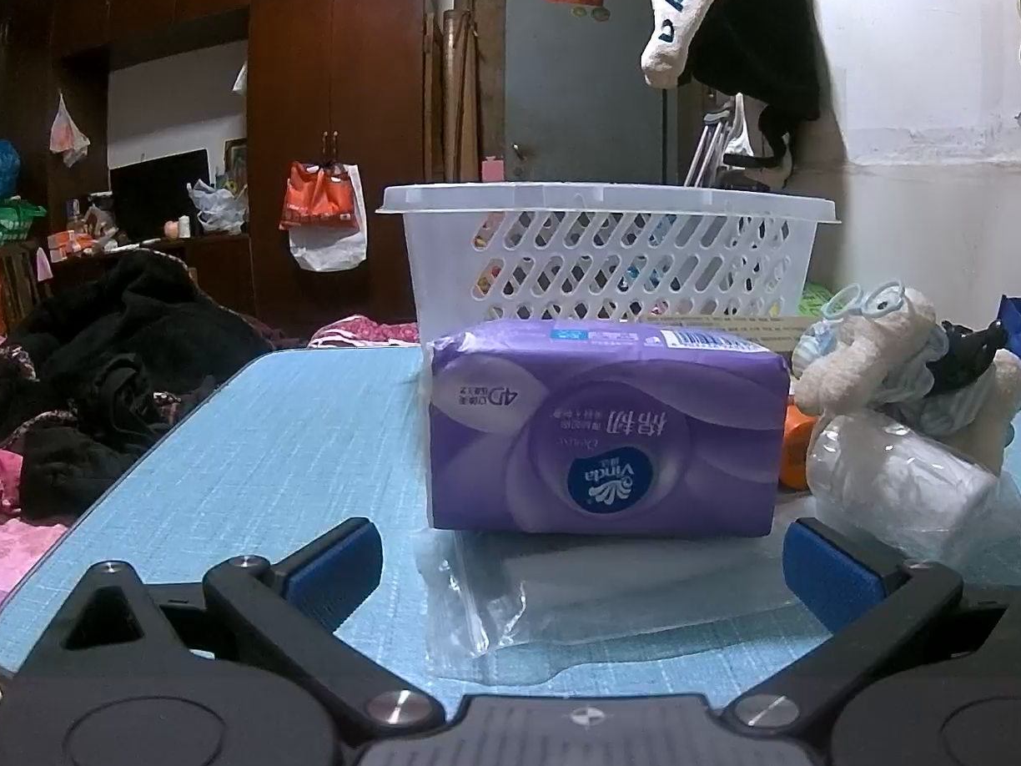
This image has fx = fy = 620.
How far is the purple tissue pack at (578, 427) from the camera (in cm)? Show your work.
Physical span ≈ 11.5 cm
Edges: (426, 422), (780, 435)
Span in the image = √((780 − 426)² + (435 − 422)²) = 354 px
Depth = focal length × physical span / span in the image = 620 × 11.5 / 354 = 20.1 cm
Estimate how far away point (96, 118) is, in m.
2.247
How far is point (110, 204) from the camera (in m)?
2.282
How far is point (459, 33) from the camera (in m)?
2.488
